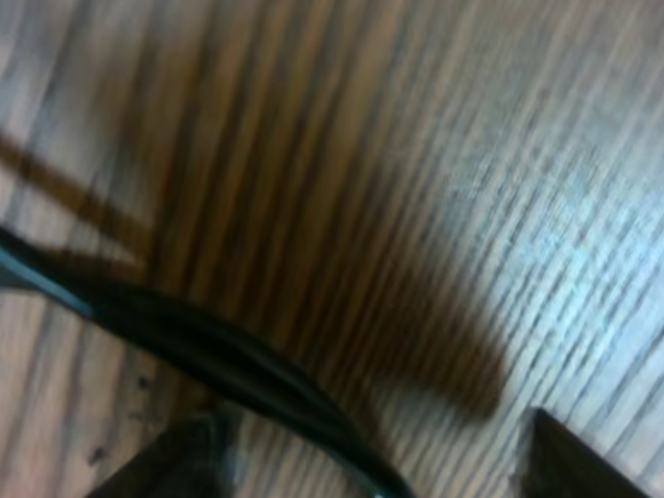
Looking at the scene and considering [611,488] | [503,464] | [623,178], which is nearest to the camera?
[611,488]

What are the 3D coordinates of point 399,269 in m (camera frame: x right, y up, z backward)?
(0.011, -0.003, -0.090)

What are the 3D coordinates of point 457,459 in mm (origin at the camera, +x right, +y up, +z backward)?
(24, -41, -106)

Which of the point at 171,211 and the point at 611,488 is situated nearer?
the point at 611,488

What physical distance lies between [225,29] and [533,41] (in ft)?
0.140

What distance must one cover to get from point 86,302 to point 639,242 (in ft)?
0.294

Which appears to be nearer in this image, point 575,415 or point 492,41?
point 492,41

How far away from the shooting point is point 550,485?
7.4 cm

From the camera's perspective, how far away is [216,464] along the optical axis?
0.077m

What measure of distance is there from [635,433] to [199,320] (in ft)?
0.282

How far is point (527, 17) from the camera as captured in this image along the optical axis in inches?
2.92

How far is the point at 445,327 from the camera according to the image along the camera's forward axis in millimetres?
94

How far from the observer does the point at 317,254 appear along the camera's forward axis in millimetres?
88

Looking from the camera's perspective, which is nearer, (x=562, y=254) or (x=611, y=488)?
(x=611, y=488)

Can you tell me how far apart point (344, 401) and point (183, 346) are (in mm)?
29

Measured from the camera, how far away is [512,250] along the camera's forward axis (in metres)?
0.089

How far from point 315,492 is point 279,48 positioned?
0.266 ft

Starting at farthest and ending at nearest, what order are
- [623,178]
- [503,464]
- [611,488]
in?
[503,464]
[623,178]
[611,488]

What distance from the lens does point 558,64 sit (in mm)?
77

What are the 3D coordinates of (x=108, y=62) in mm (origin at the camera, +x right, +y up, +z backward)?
(-30, 25, -76)

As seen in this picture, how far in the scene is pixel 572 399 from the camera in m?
0.101

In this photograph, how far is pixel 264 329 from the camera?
94mm
